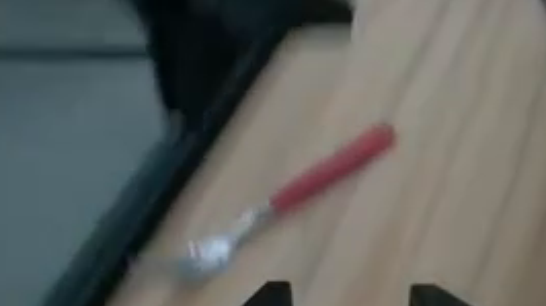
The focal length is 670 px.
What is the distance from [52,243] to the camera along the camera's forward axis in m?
1.887

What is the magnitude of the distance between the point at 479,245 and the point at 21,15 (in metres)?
3.106

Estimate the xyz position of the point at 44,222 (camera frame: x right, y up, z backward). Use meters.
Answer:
(-0.669, -0.209, -1.974)

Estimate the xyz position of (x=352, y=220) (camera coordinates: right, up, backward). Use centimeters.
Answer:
(4.9, -4.2, -40.9)

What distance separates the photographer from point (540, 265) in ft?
1.109

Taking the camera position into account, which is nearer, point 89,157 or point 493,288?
point 493,288

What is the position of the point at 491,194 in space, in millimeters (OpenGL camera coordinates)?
(129, -24, -383)

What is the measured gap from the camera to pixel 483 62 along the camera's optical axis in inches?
18.40

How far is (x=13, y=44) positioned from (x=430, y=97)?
2.795 meters

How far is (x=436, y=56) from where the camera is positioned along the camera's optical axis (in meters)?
0.492

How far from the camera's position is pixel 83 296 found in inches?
16.62

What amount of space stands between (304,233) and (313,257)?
21 mm

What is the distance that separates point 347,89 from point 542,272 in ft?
0.712

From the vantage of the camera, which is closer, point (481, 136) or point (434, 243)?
point (434, 243)

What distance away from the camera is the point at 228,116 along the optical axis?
0.527 m

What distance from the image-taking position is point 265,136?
1.635 feet

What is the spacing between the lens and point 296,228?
421mm

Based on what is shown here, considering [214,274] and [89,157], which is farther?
[89,157]

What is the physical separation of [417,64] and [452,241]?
16.8 cm

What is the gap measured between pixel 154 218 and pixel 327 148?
0.130 meters

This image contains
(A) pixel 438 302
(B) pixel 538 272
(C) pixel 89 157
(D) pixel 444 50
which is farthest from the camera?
(C) pixel 89 157

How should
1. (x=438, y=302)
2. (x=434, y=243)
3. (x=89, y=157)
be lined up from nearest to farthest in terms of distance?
(x=438, y=302) → (x=434, y=243) → (x=89, y=157)

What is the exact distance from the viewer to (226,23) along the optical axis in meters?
0.291
